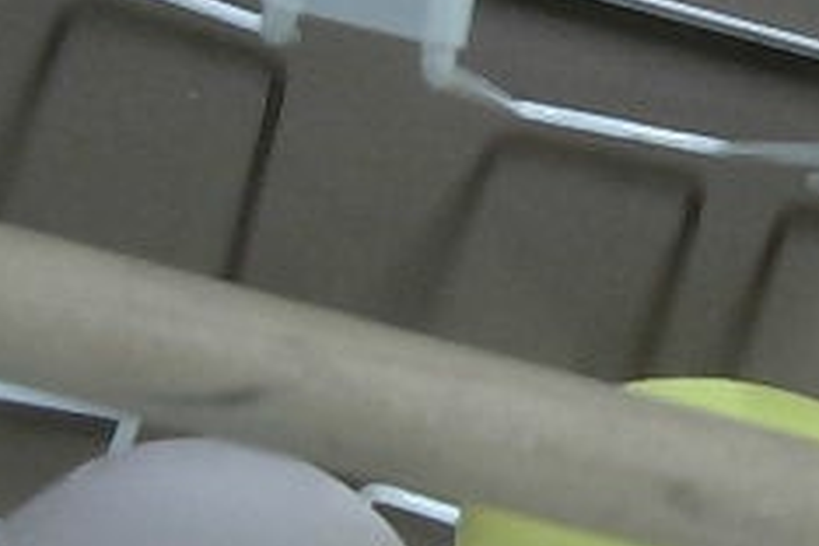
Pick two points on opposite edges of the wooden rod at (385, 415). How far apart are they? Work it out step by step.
Physical size ≈ 1.3 cm
Edge pixels: (369, 478), (407, 333)
Size in the image = √((407 - 369)² + (478 - 333)²) = 150 px
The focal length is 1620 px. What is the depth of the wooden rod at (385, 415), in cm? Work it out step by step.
Depth = focal length · physical size / size in the image = 1620 · 1.3 / 150 = 14.0 cm
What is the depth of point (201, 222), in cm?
31.1
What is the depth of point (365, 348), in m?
0.145
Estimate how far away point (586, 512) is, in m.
0.146
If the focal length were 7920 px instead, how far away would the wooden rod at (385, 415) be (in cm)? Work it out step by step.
Depth = focal length · physical size / size in the image = 7920 · 1.3 / 150 = 68.6 cm
